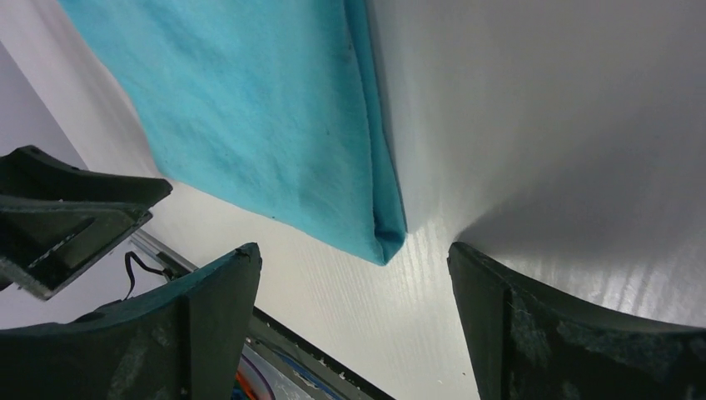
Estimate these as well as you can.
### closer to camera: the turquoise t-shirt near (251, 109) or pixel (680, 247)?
Pixel (680, 247)

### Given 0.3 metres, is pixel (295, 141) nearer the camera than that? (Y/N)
Y

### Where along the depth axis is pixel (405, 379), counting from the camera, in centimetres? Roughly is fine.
25 centimetres

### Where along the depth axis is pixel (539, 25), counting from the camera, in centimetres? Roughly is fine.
9 centimetres

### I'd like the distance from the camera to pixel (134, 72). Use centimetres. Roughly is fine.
23 centimetres

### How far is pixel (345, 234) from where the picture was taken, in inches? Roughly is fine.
7 inches

